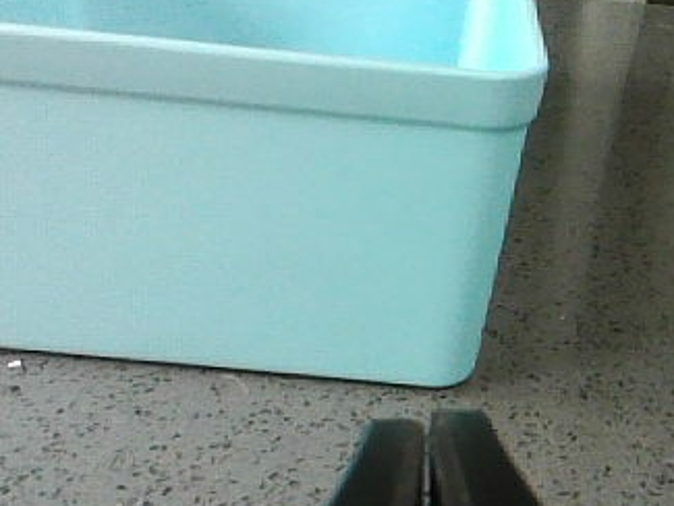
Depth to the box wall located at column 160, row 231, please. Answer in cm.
Somewhere near 28.5 cm.
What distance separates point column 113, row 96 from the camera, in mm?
Roughly 265 mm from the viewpoint.
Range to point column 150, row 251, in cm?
Maybe 28.9 cm.
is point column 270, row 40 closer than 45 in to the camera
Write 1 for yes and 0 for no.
1
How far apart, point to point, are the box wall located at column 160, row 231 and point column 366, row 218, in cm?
5.7 cm or so.
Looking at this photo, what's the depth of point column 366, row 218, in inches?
Somewhere near 10.8 in.
